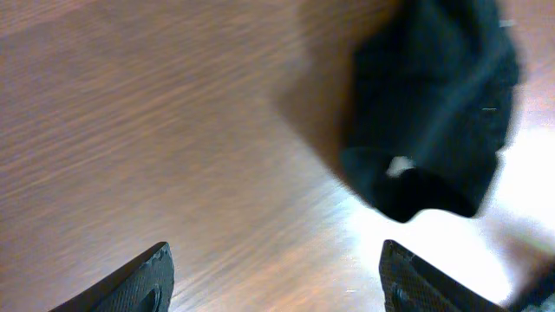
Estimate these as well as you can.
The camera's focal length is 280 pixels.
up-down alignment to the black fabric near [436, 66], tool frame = up: 3.4 cm
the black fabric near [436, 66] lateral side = right
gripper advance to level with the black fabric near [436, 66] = 19.7 cm
